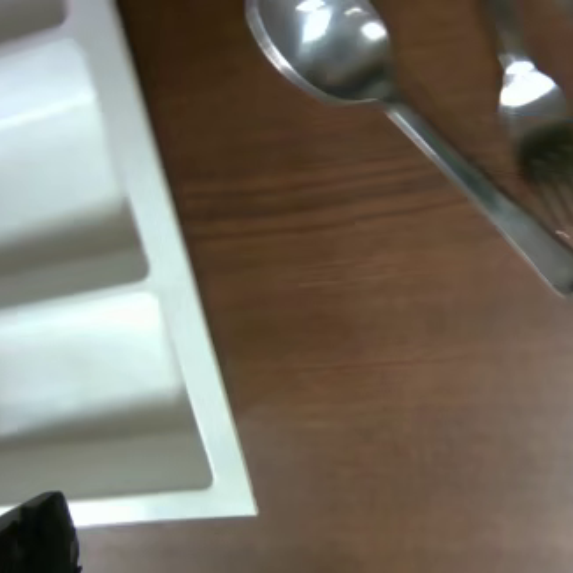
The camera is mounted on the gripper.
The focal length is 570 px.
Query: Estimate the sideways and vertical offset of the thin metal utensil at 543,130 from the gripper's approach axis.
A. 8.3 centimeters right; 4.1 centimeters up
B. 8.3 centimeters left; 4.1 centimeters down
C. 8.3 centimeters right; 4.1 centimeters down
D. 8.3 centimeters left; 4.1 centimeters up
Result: A. 8.3 centimeters right; 4.1 centimeters up
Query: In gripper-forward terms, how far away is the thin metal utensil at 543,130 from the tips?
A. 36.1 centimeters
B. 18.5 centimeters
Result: B. 18.5 centimeters
